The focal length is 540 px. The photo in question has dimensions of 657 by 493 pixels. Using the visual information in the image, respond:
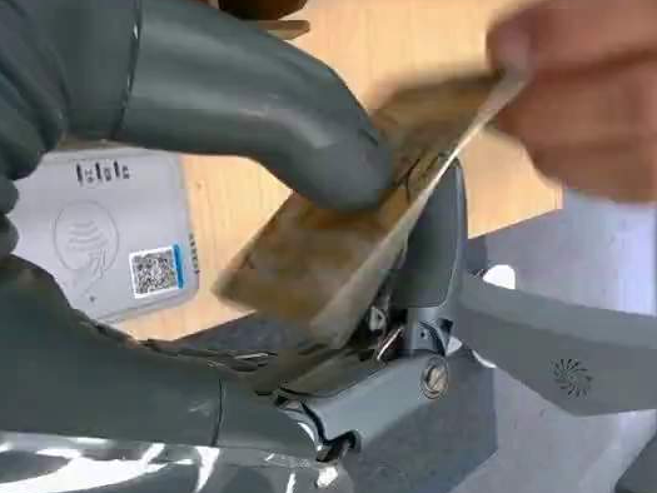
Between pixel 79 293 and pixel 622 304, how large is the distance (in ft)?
8.671

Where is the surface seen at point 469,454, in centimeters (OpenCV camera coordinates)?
(47.3, 69.4, 177.3)

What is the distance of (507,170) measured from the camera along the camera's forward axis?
0.515 m

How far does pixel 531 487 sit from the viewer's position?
2.077m

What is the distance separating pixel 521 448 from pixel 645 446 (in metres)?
1.416

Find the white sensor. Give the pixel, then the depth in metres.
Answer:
[113,235], 0.261 metres

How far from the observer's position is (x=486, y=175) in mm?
492

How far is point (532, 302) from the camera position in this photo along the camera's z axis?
131.2cm

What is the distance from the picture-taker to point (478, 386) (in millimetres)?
1764

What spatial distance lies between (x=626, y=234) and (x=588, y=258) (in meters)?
0.417

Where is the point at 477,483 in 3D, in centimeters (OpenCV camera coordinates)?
(51.4, 81.5, 182.6)

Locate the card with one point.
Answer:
[358,235]

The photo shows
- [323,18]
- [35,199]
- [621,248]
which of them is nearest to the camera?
[35,199]

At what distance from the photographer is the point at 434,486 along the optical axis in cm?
166.1

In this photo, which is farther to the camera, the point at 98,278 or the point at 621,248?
the point at 621,248

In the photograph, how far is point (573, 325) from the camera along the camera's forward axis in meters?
1.162

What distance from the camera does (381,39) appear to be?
0.392m

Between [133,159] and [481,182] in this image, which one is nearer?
[133,159]

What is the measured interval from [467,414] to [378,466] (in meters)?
0.410
